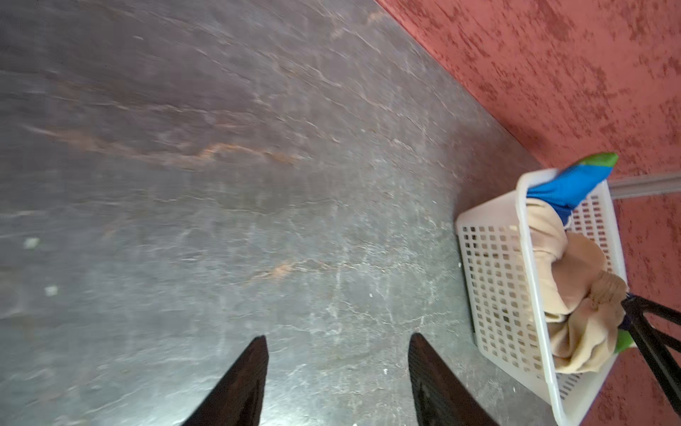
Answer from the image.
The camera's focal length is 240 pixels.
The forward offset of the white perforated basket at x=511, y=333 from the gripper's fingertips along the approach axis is 13.3 centimetres.
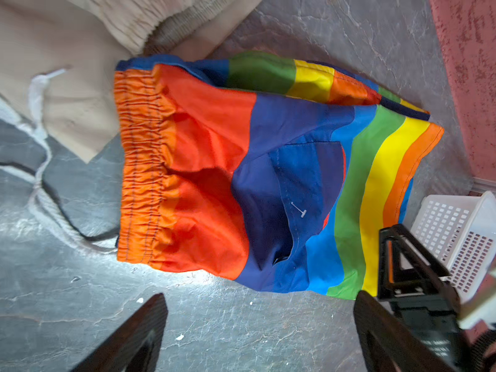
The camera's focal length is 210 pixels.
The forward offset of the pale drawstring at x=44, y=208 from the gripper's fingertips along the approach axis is 8.4 centimetres.
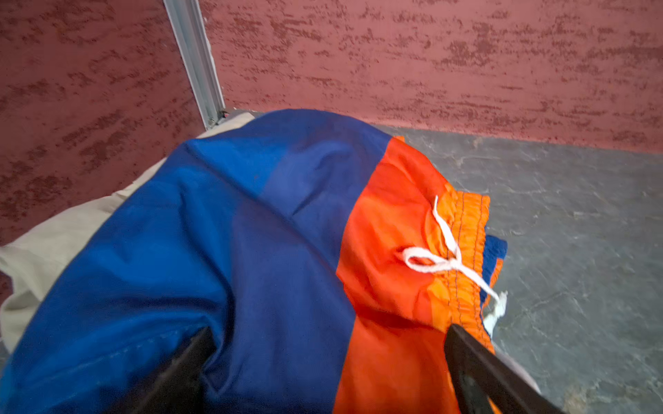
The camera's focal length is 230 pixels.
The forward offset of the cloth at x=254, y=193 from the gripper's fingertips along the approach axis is 7.9 centimetres.
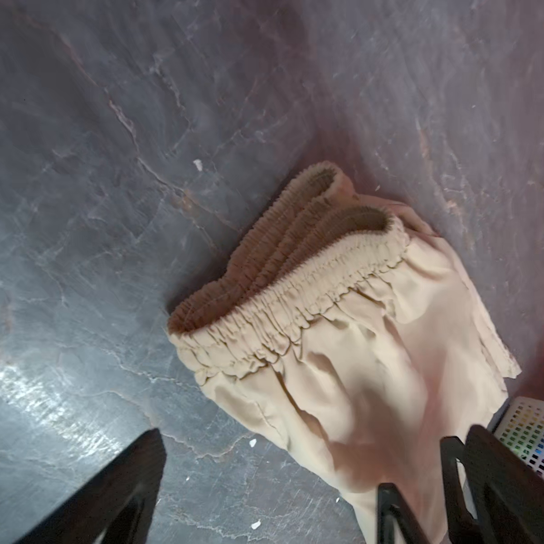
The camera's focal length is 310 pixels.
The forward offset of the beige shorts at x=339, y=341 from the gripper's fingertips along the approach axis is 9.4 centimetres.
